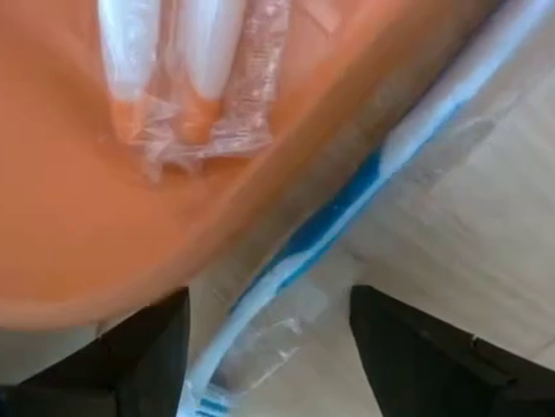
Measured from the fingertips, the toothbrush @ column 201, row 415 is 1.7in away.
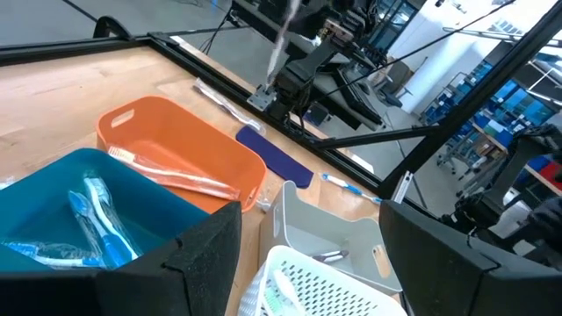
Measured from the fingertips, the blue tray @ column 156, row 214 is 10.2in away.
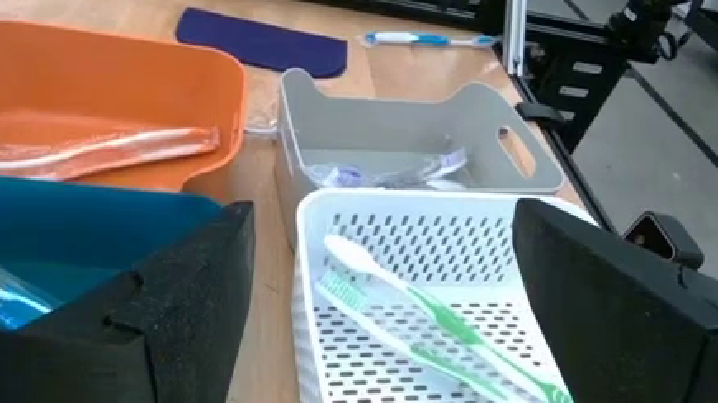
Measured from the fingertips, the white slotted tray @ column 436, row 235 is 9.0in away.
